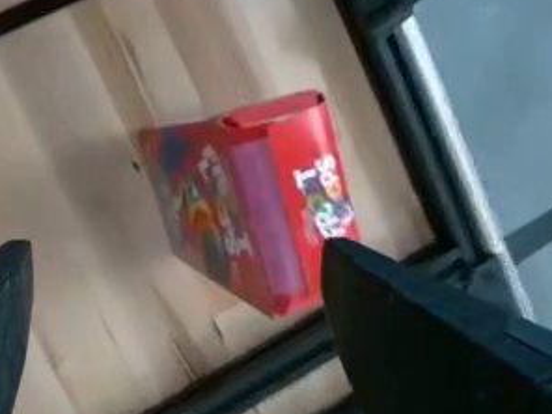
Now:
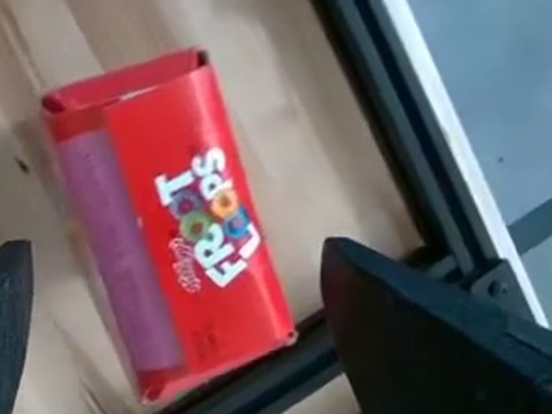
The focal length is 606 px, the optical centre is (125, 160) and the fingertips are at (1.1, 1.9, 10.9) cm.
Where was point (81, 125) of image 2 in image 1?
[247, 137]
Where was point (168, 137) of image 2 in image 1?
[302, 145]
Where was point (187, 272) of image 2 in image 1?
[310, 231]
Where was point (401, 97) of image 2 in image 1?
[425, 126]
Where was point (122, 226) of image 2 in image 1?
[269, 201]
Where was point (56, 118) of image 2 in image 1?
[232, 131]
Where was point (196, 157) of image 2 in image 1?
[318, 159]
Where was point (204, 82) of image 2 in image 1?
[322, 112]
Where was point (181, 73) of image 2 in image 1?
[310, 106]
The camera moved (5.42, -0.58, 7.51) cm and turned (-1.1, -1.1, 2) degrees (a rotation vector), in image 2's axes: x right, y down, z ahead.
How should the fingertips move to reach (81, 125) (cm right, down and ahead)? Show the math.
In image 1: (247, 137)
Lens distortion: small
Without the rotation = (247, 137) rotated by (1.1, 1.1, -2) degrees = (258, 121)
Disparity in x = 258 − 81 = 177 px
Pixels from centre = 258 − 125 = 133 px
Depth = (focal length × move right − pixels from centre × move ahead) ÷ disparity = (606 × 5.42 − 133 × 7.51) ÷ 177 = (3284.52 − 998.83) ÷ 177 = 2285.69 ÷ 177 = 12.9 cm
Right of the camera = (x − centre x) × depth ÷ focal length = (81 − 125) × 12.9 ÷ 606 = -0.9 cm
Down from the camera = (y − centre y) × depth ÷ focal length = (125 − 160) × 12.9 ÷ 606 = -0.7 cm
From the fingertips = (right, down, depth) − fingertips = (-0.9, -0.7, 12.9) − (1.1, 1.9, 10.9) = (-2.0, -2.6, 2.0) cm
Between the fingers? no
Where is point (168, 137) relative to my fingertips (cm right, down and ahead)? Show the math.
In image 1: (302, 145)
Lens distortion: small
Without the rotation = (302, 145) rotated by (1.1, 1.1, -2) degrees = (314, 127)
Disparity in x = 314 − 168 = 146 px
Pixels from centre = 314 − 125 = 189 px
Depth = (focal length × move right − pixels from centre × move ahead) ÷ disparity = (606 × 5.42 − 189 × 7.51) ÷ 146 = (3284.52 − 1419.39) ÷ 146 = 1865.13 ÷ 146 = 12.8 cm
Right of the camera = (x − centre x) × depth ÷ focal length = (168 − 125) × 12.8 ÷ 606 = 0.9 cm
Down from the camera = (y − centre y) × depth ÷ focal length = (137 − 160) × 12.8 ÷ 606 = -0.5 cm
From the fingertips = (right, down, depth) − fingertips = (0.9, -0.5, 12.8) − (1.1, 1.9, 10.9) = (-0.2, -2.4, 1.9) cm
Between the fingers? no
